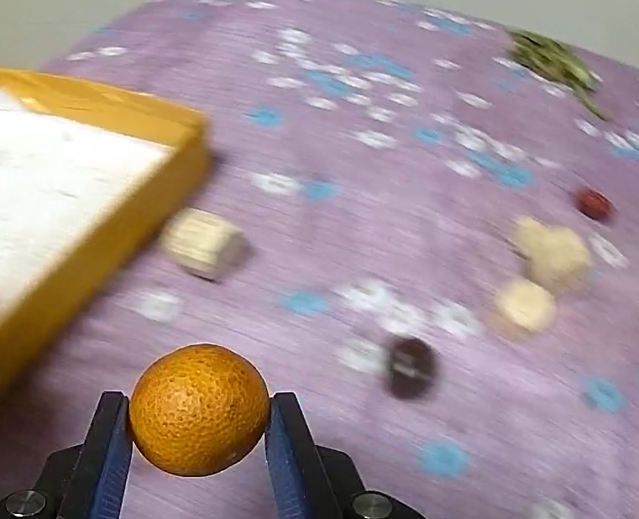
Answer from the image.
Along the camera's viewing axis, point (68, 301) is 22.0 centimetres out.
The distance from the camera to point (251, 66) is 44.1 centimetres.
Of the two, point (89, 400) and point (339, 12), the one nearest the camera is point (89, 400).
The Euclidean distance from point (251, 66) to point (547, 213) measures 28.2 centimetres.
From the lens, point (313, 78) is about 43.2 centimetres away.
